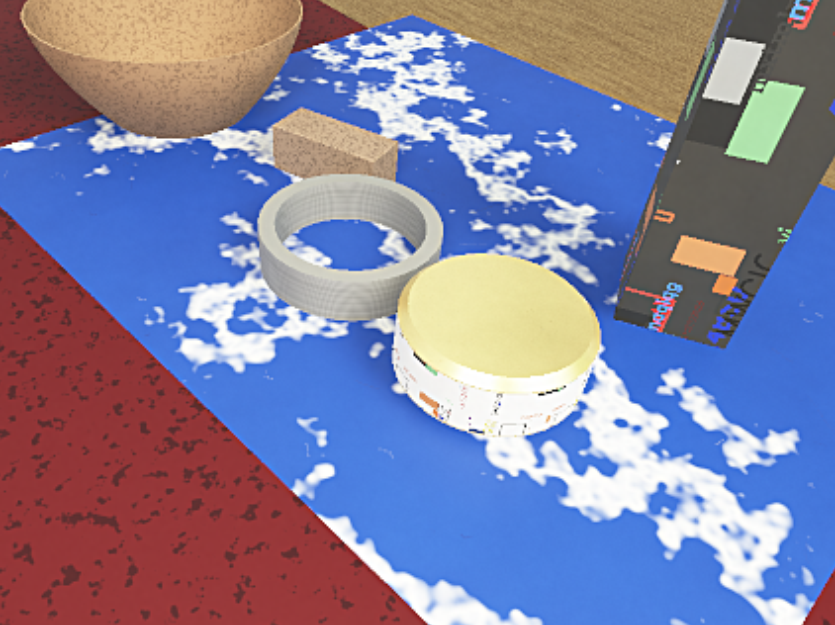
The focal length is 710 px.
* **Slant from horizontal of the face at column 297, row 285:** 90 degrees
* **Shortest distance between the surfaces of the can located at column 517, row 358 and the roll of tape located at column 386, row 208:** 8 millimeters
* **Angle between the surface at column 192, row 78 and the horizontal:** 72 degrees
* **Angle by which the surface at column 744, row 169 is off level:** 90 degrees
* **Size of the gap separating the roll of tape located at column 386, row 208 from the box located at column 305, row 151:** 7 millimeters
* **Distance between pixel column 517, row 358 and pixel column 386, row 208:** 144 millimeters
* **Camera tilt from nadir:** 49 degrees
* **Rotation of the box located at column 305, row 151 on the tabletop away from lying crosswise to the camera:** 28 degrees
